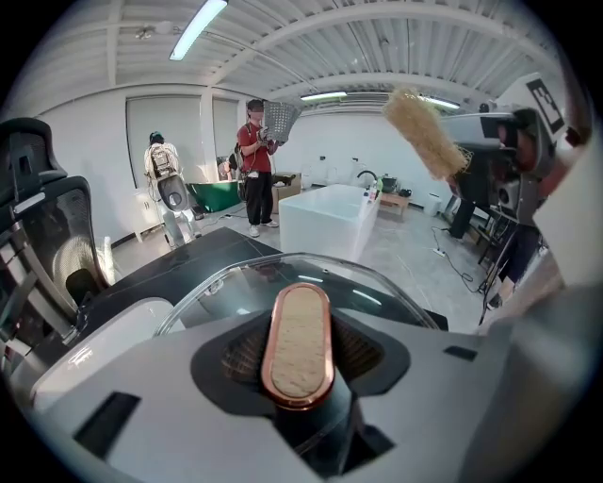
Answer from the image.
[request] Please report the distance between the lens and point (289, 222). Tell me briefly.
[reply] The z-distance from the camera to point (289, 222) is 1215 millimeters.
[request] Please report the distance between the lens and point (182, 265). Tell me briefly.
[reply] The z-distance from the camera to point (182, 265) is 210 millimeters.
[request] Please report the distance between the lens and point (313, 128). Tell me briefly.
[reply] The z-distance from the camera to point (313, 128) is 3830 millimeters.
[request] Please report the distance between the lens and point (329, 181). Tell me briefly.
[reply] The z-distance from the camera to point (329, 181) is 4470 millimeters.
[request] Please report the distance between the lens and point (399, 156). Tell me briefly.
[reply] The z-distance from the camera to point (399, 156) is 3069 millimeters.
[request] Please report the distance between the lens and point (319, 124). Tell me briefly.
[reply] The z-distance from the camera to point (319, 124) is 3669 millimeters.
